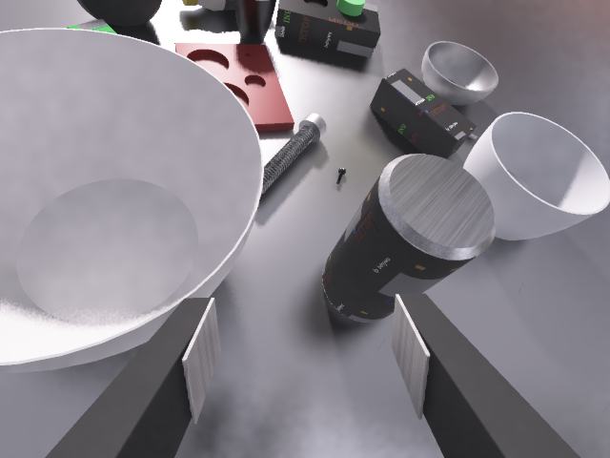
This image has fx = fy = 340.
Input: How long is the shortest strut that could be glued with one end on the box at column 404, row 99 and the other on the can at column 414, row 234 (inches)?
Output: 6
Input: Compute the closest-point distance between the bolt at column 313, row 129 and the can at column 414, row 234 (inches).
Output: 3
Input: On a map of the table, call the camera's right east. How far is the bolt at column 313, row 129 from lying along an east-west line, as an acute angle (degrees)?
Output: 59
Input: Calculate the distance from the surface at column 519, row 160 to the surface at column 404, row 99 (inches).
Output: 6
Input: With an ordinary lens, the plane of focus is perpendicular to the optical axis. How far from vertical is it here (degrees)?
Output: 58
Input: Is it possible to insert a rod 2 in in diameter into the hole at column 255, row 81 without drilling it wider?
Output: No
